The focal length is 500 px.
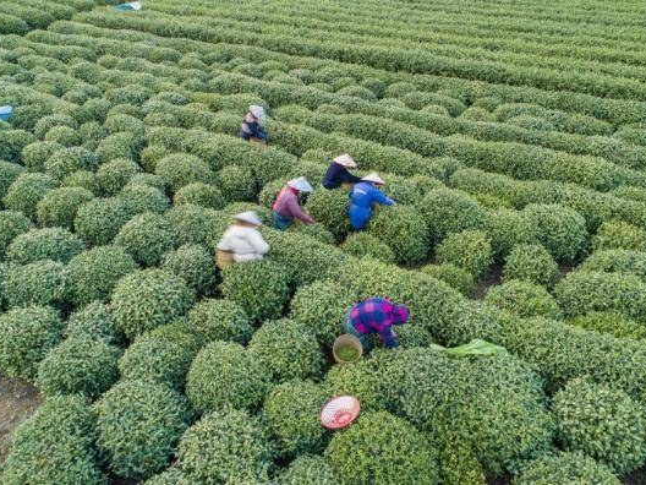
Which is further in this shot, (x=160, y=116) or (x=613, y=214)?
(x=160, y=116)

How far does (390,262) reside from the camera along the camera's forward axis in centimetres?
890

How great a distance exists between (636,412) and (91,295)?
26.0 feet

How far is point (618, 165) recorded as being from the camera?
10929mm

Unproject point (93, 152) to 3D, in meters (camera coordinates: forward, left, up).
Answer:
(12.34, 5.57, 2.19)

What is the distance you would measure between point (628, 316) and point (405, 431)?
4.13 m

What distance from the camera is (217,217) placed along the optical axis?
9.45 metres

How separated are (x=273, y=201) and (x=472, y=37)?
533 inches

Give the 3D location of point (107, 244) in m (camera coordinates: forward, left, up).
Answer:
(9.60, 4.08, -0.03)

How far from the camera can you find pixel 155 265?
29.8ft

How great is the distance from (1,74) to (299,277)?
46.7ft

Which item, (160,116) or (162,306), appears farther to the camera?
(160,116)

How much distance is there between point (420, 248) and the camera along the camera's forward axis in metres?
9.26

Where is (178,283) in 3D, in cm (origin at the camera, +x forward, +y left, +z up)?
(809, 232, -66)

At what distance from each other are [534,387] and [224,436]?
392 cm

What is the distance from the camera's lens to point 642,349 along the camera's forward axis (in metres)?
6.56

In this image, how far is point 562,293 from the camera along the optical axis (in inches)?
316

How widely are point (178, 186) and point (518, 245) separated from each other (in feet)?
23.3

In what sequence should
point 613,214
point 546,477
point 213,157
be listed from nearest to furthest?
1. point 546,477
2. point 613,214
3. point 213,157

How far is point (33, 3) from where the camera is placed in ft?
76.6

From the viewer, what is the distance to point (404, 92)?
49.6 feet

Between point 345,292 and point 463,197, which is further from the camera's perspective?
point 463,197

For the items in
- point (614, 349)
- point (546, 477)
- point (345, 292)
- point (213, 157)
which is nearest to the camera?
point (546, 477)
